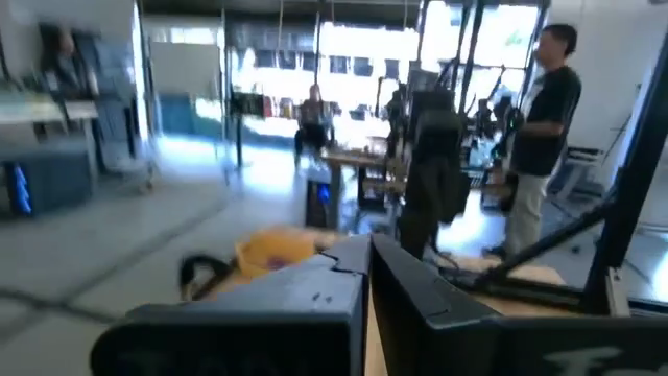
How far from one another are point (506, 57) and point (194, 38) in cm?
376.1

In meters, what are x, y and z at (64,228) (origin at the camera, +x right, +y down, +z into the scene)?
(-2.173, 0.292, 2.662)

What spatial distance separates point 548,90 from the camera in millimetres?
2079

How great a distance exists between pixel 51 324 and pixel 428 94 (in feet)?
6.928

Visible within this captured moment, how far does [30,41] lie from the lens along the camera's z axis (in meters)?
3.279

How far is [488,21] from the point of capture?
12.304 ft

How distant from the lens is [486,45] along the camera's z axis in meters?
3.799

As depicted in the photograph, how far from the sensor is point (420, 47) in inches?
152.51

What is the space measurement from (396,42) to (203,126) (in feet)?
8.544

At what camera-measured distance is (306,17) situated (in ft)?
13.249

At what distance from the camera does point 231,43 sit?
13.771 ft

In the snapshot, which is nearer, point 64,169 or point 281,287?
point 281,287

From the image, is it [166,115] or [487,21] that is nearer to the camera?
[487,21]

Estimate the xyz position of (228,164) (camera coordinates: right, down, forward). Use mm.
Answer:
(-1480, -366, 4579)

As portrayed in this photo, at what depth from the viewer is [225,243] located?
2648 mm

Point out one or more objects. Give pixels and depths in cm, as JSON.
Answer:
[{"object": "table", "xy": [530, 275], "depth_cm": 76.2}]

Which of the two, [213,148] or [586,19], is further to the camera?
[213,148]

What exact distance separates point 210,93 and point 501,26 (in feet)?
11.436
